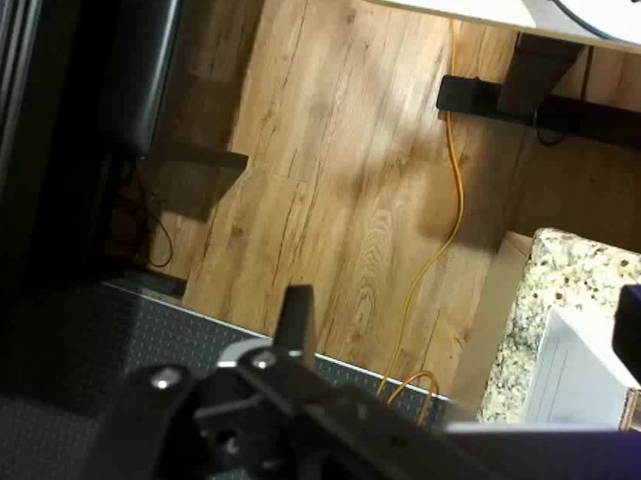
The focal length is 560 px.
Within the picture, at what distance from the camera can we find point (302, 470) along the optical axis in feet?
0.316

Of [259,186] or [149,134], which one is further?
[259,186]

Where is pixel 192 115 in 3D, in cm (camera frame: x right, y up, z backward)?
(-35.0, 34.5, -158.3)

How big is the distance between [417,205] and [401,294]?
0.796 feet

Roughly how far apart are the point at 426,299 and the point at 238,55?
835 millimetres

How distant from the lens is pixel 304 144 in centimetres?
151.7

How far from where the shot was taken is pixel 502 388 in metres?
0.539

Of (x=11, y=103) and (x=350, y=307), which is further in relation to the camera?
(x=350, y=307)

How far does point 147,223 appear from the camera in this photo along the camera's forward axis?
163.3 centimetres

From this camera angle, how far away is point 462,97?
1.384 metres

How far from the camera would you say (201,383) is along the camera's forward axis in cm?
11.6

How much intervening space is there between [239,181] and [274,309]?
37.0cm

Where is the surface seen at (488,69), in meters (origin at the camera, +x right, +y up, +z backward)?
(0.424, 0.430, -1.384)

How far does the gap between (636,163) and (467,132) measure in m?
0.413

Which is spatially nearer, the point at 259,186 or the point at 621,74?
the point at 621,74

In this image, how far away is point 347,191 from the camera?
149.8 centimetres

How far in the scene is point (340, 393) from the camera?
3.77 inches
